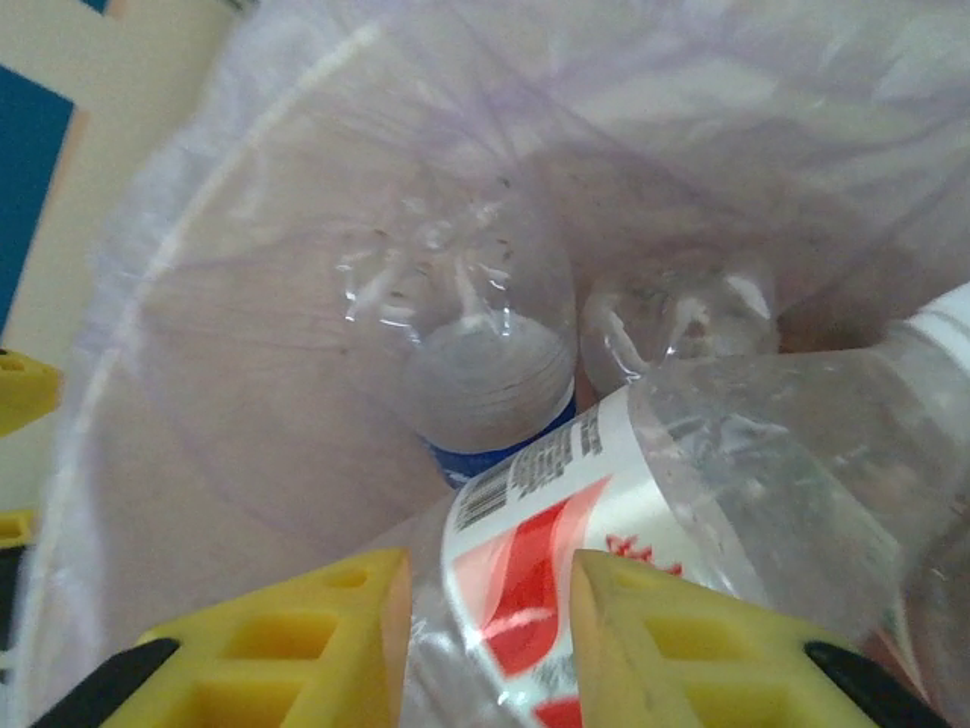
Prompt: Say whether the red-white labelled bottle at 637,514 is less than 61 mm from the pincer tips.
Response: Yes

